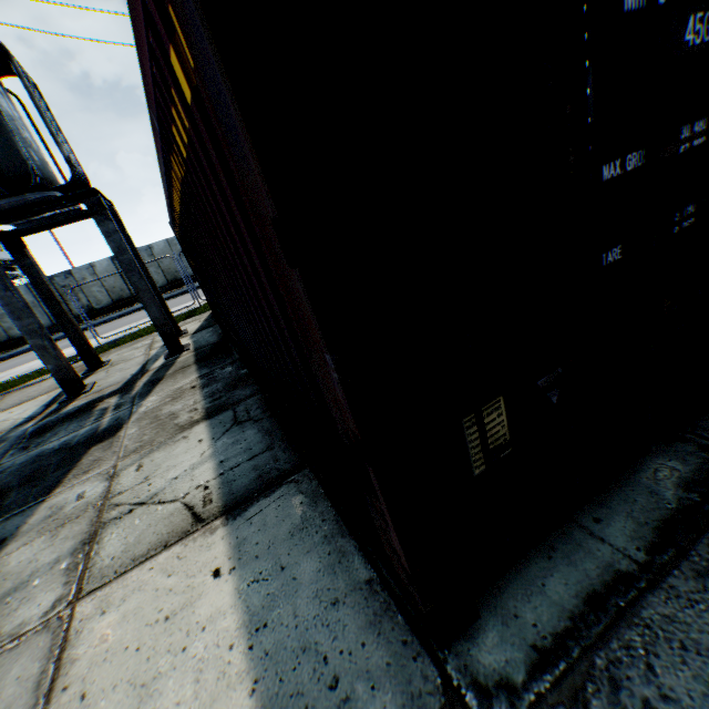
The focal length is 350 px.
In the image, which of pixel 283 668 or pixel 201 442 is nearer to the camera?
pixel 283 668

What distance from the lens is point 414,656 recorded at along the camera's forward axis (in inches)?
64.3

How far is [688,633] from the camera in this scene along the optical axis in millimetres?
1426

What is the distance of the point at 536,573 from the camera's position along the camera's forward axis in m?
1.79

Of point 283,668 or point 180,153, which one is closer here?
point 283,668

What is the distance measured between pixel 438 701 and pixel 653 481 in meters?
1.64

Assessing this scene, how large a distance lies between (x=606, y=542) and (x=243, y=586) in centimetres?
210

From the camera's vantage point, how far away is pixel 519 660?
151 cm

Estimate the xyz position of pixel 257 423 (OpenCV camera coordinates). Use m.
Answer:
(-1.11, 0.80, 4.07)

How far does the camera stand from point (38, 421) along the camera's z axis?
680 centimetres

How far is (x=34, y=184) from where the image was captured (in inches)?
250

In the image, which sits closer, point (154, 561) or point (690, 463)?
point (690, 463)

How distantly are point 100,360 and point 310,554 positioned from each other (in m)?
9.87

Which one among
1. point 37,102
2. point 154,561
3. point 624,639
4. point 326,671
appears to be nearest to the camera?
point 624,639

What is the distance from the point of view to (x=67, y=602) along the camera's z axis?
8.39ft

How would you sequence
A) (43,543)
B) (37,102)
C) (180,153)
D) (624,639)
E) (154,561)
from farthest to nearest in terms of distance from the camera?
(37,102), (43,543), (154,561), (180,153), (624,639)

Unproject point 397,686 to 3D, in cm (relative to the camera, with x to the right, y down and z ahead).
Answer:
(19, 146, 156)

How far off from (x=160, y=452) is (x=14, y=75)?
9057mm

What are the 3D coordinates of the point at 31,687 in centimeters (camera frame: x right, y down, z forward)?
(-188, 194, 206)

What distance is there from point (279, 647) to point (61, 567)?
2.28 meters

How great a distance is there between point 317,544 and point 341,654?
2.21 feet

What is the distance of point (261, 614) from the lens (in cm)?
204

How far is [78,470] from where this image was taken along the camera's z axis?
14.5 feet
